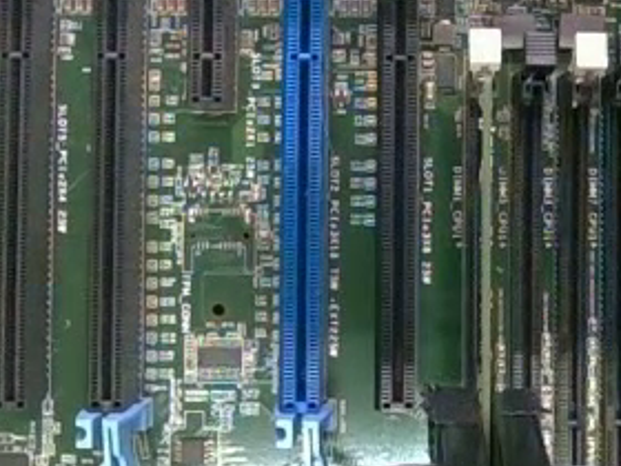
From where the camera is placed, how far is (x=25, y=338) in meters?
0.206

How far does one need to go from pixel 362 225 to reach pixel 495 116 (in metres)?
0.038

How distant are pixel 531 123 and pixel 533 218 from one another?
2.1cm

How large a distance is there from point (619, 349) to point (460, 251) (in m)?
0.042

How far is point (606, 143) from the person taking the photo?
0.613ft

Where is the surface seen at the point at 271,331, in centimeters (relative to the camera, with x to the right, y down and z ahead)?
(-0.8, 2.2, 20.1)

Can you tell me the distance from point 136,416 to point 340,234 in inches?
2.31

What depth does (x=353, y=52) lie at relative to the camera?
0.195 m

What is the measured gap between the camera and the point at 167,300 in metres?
0.204

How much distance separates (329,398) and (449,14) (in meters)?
0.090

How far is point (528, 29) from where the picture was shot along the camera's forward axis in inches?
7.02

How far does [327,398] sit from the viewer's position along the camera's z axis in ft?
0.653

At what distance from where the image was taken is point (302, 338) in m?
0.195

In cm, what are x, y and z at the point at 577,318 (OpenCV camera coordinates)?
(5.9, 1.9, 19.1)

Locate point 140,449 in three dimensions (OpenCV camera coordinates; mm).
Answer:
(-36, 47, 206)

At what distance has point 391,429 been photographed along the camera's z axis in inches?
7.83

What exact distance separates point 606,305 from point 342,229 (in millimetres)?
61

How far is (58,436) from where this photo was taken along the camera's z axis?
209 millimetres
